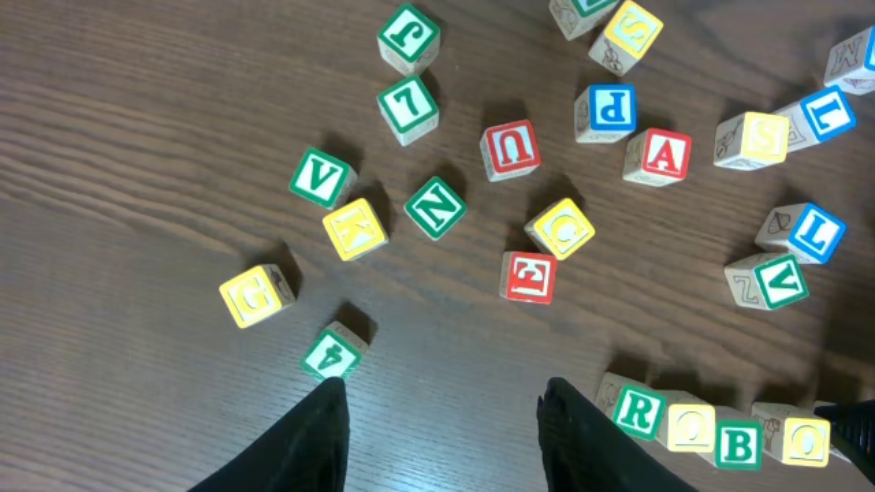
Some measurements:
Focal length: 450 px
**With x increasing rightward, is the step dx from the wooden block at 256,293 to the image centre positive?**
yes

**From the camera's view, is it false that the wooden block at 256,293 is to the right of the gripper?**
yes

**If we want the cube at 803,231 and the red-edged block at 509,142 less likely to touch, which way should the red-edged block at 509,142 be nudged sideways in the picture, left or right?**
left

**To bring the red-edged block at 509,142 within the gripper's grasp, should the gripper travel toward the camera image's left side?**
no

